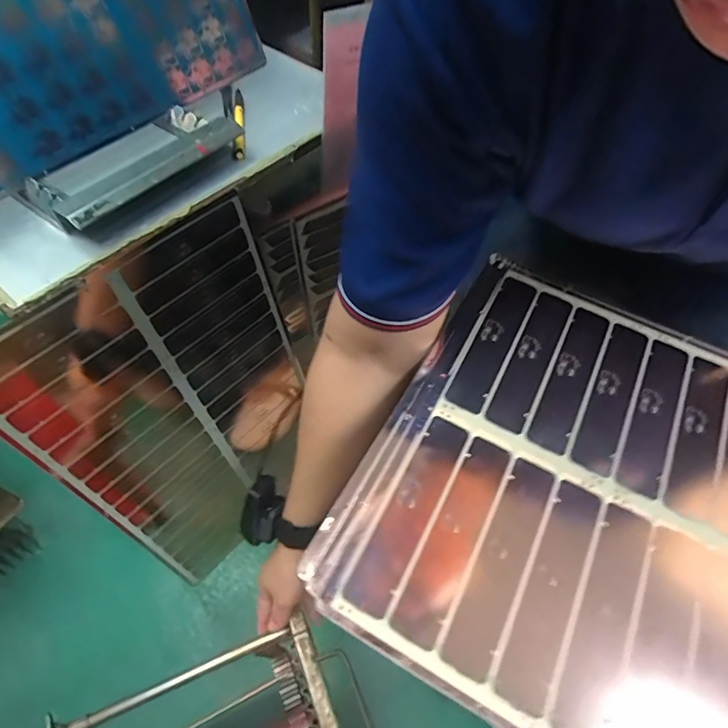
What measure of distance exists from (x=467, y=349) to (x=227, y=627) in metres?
0.614

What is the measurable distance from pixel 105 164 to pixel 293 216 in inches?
8.23

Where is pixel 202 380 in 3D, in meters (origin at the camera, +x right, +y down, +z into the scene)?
(-0.196, 0.020, 0.571)

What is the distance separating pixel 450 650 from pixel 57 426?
0.529 metres

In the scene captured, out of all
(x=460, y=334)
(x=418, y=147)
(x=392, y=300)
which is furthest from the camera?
(x=460, y=334)

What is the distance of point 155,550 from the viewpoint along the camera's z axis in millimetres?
643

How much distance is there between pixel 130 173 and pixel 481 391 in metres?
0.368

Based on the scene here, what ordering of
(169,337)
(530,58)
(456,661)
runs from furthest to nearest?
(456,661) → (169,337) → (530,58)

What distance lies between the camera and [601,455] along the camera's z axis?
33.1cm

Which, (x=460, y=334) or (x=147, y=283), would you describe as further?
(x=147, y=283)

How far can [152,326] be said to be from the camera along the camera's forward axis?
48.5 cm

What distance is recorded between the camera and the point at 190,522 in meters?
0.669

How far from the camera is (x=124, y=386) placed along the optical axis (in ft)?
1.615

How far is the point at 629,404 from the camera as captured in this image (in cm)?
35.1

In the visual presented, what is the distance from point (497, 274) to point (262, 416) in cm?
80.8

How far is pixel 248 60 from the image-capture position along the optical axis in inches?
22.62

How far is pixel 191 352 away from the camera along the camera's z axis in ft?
1.768

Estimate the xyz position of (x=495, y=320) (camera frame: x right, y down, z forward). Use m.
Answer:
(0.108, -0.035, 0.385)

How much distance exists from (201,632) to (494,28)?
80.9 cm

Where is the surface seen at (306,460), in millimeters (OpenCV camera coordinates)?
(-50, 84, 411)

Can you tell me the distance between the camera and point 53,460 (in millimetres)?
469

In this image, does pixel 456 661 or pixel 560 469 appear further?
pixel 456 661

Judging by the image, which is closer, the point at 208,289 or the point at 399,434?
the point at 399,434
